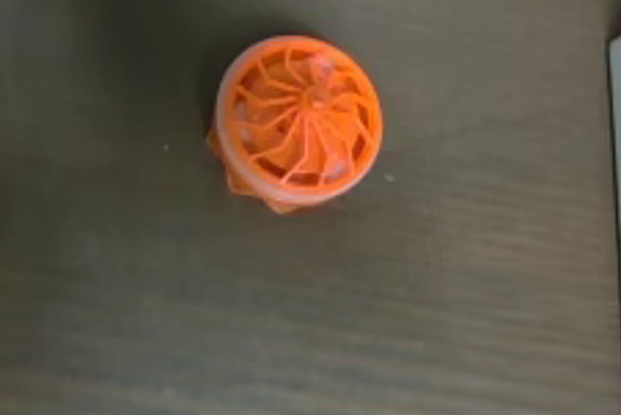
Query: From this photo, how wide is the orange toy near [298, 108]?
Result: Somewhere near 2.0 in.
